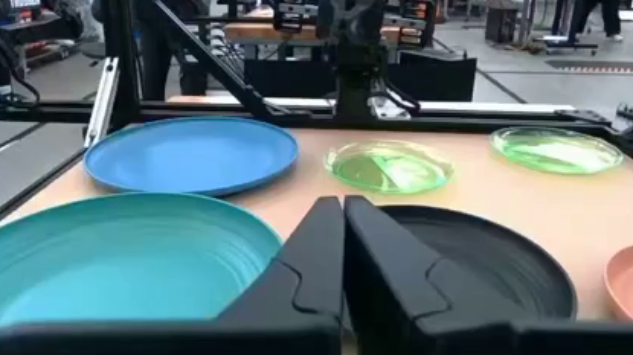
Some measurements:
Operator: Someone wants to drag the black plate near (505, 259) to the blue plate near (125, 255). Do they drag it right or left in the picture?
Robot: Left.
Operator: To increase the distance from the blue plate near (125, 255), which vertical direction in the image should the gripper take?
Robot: Up.
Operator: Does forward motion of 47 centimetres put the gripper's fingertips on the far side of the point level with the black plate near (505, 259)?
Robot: Yes.
